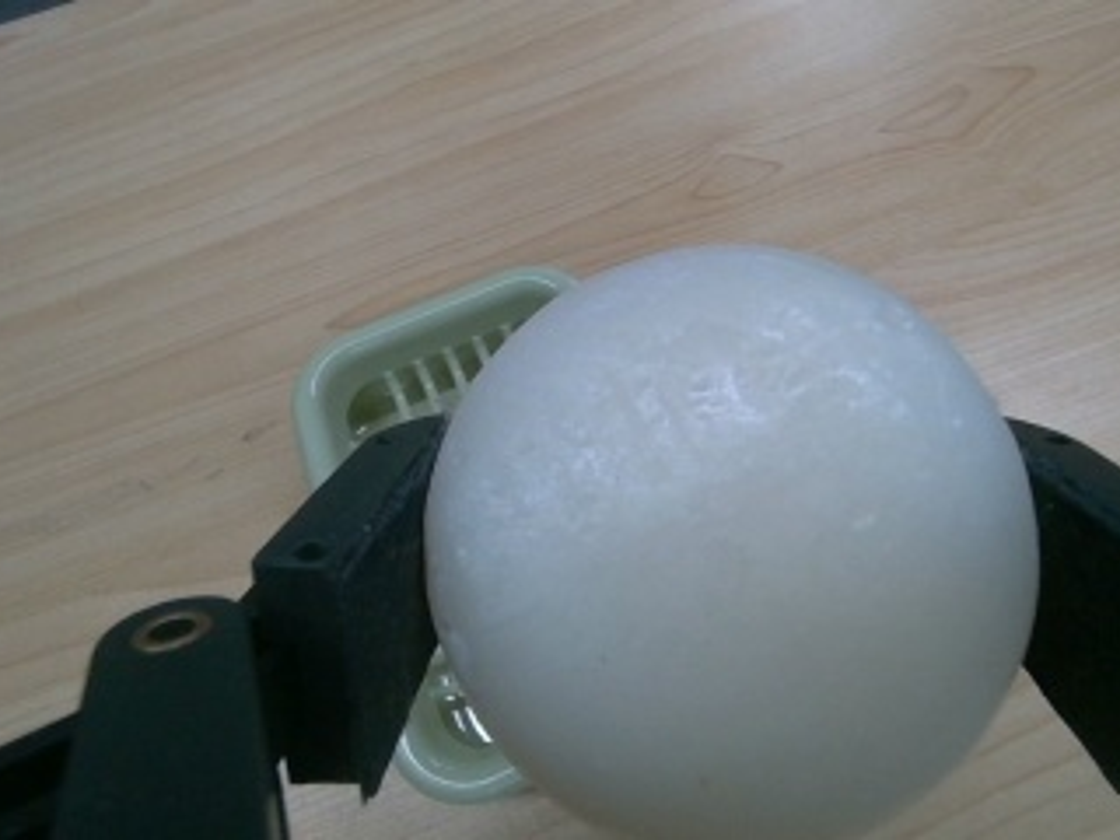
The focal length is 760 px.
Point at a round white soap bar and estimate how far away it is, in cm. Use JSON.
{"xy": [736, 533], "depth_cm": 6.8}
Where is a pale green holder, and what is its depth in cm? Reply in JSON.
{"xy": [390, 376], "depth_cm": 20.9}
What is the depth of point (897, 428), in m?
0.072
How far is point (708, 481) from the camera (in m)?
0.069
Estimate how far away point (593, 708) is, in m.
0.069
